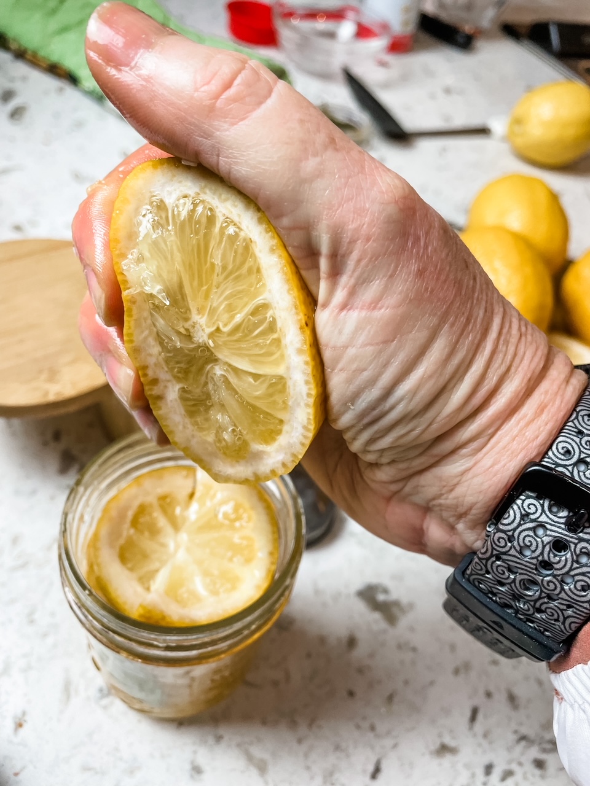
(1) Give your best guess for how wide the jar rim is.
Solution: 0.074 metres
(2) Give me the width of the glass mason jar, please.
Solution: 0.078 metres
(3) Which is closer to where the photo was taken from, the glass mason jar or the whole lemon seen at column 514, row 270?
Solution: the glass mason jar
